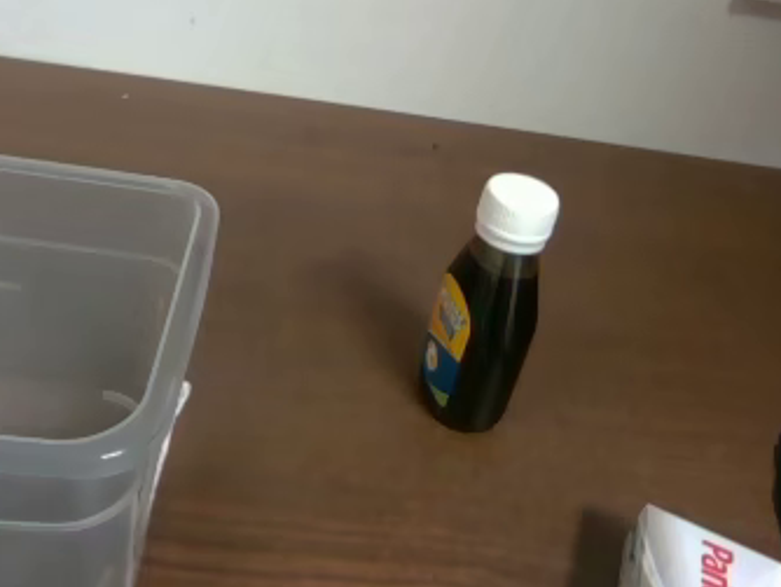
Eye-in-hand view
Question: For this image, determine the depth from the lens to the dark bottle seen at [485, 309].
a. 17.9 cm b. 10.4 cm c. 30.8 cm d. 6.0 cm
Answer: c

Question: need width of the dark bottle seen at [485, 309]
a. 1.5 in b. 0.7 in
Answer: a

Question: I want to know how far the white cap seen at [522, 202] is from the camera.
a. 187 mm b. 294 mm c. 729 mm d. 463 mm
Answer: b

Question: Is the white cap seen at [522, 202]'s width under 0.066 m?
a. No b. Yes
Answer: b

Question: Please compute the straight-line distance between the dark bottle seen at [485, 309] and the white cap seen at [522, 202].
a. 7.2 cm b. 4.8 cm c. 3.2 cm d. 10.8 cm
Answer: b

